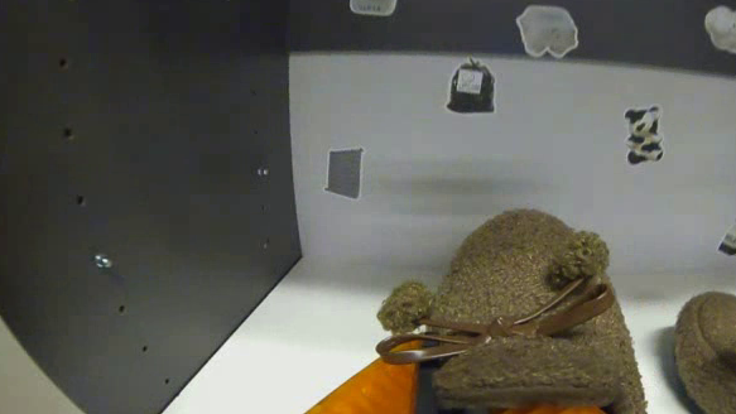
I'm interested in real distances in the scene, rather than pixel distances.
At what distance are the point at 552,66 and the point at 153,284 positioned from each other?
0.30m

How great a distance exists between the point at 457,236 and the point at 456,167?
7.0cm

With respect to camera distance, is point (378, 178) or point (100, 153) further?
point (378, 178)

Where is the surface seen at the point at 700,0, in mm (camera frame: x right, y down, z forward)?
(251, -176, 193)

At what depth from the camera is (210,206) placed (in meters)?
0.24

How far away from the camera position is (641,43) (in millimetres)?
226

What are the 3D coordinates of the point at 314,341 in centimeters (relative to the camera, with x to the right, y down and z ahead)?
(-3.9, 10.3, 25.9)

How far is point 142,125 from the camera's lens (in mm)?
171

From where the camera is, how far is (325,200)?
35.0 centimetres

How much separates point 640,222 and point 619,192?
0.04 m

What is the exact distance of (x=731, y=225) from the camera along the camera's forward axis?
26.9 cm

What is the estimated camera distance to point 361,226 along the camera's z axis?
35.3 centimetres

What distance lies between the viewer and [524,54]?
0.26 m

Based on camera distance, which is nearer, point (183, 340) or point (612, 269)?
point (183, 340)

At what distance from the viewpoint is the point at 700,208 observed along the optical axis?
27.2cm

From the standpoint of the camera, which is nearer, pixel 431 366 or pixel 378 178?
pixel 431 366

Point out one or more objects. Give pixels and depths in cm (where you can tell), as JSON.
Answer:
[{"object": "white shelf", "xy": [275, 346], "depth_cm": 25.3}, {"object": "brown fuzzy shoe", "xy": [522, 321]}]

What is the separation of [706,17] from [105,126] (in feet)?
1.31
